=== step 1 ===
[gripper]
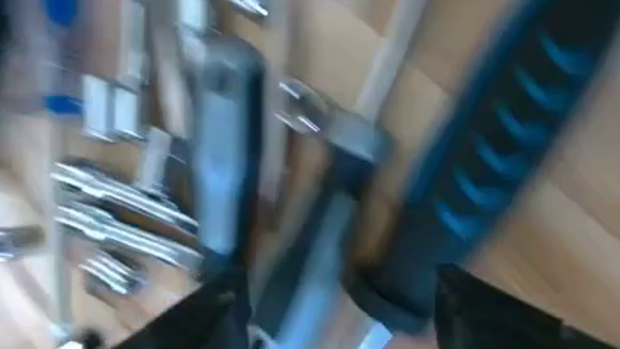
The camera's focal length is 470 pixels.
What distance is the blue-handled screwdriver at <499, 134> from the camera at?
around 0.138 meters
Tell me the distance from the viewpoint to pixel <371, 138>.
around 0.163 meters
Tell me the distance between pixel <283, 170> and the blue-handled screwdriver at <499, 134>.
around 0.084 meters
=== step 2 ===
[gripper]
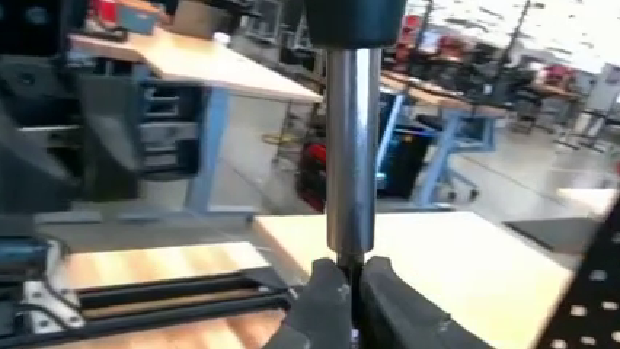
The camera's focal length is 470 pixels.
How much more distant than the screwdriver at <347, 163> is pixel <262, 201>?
around 2.675 meters
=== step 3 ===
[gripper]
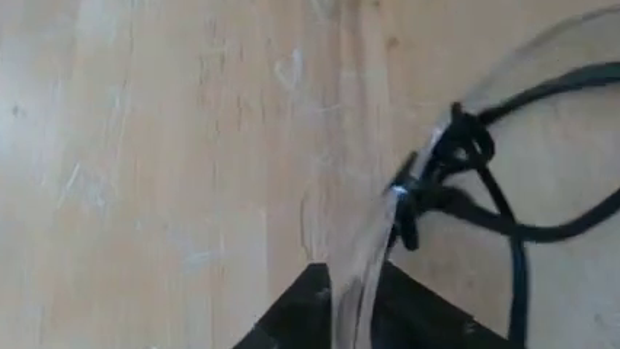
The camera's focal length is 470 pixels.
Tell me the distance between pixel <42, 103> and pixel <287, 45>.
around 0.111 meters
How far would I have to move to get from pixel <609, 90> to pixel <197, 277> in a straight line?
around 0.140 meters
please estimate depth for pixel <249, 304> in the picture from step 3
around 0.149 meters
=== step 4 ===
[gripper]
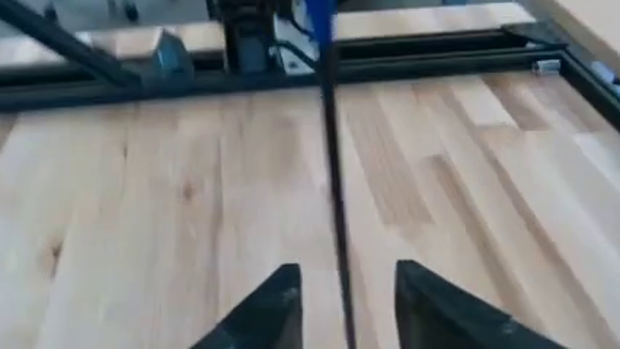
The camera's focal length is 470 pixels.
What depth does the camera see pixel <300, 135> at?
around 0.483 meters
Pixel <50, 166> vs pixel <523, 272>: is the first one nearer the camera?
no
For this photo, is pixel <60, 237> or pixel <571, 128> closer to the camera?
pixel <60, 237>
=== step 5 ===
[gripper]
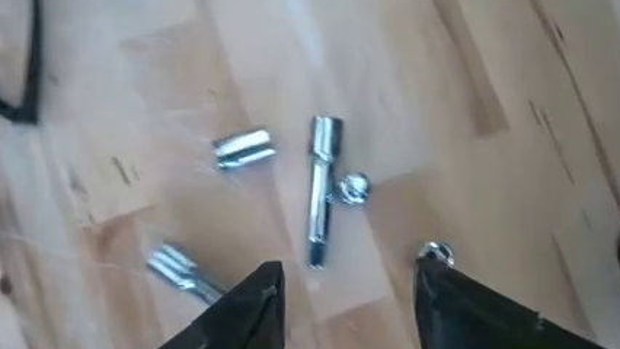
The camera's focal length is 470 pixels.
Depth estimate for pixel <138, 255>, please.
around 0.217 meters
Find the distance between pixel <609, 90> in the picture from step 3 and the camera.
around 0.140 meters
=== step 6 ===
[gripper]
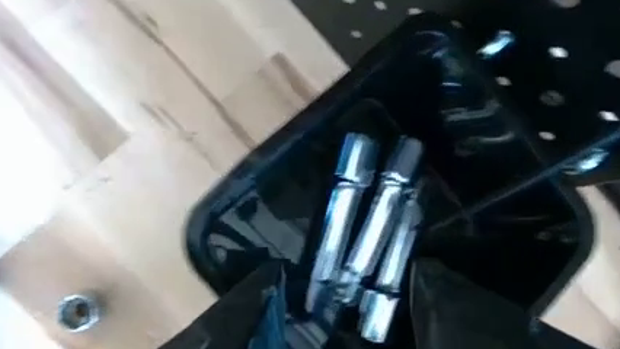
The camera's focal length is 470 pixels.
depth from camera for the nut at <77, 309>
around 0.198 meters
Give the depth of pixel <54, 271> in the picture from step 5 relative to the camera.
around 0.212 meters
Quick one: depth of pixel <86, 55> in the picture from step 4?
around 0.489 meters
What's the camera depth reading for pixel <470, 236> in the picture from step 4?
around 0.386 meters
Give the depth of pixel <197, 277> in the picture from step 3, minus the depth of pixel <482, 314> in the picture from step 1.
0.071 meters
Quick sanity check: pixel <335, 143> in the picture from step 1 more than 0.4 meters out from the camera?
no
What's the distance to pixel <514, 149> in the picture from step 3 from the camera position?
around 0.142 meters
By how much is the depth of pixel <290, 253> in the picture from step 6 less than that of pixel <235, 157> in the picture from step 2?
3.144 meters
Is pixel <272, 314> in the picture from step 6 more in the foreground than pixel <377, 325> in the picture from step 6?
yes
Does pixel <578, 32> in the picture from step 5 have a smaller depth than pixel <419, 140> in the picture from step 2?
yes
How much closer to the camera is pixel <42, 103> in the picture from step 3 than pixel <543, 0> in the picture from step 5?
0.059 meters
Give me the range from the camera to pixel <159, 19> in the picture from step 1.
around 0.207 meters
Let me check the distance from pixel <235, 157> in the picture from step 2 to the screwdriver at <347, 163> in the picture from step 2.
around 3.274 meters
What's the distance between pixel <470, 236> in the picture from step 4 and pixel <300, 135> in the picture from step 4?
around 0.193 meters
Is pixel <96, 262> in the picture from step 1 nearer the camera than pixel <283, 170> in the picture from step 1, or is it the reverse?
pixel <283, 170> in the picture from step 1
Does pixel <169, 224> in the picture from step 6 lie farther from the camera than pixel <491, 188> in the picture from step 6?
yes
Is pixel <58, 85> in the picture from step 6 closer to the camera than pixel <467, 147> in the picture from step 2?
yes
